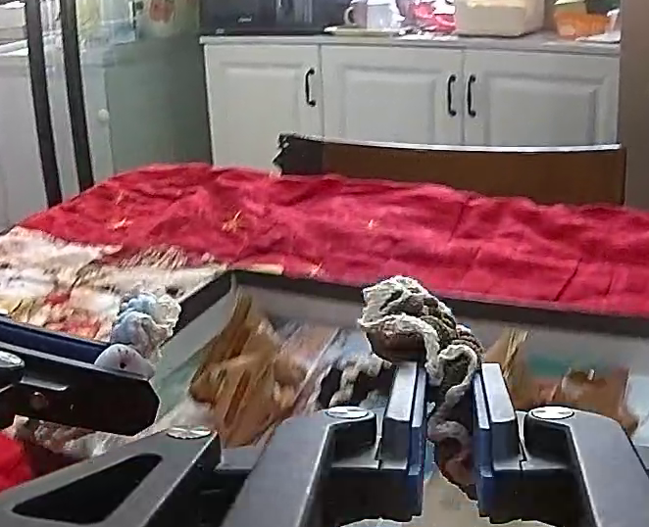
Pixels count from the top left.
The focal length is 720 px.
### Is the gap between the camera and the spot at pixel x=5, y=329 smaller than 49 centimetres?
yes

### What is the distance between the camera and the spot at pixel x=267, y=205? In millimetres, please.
728 millimetres

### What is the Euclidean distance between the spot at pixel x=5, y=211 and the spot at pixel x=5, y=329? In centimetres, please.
293.6 centimetres

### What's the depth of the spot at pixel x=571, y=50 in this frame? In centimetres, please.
172.9 centimetres

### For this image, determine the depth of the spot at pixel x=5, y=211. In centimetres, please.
285.8 centimetres

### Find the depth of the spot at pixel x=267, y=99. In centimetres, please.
225.0 centimetres

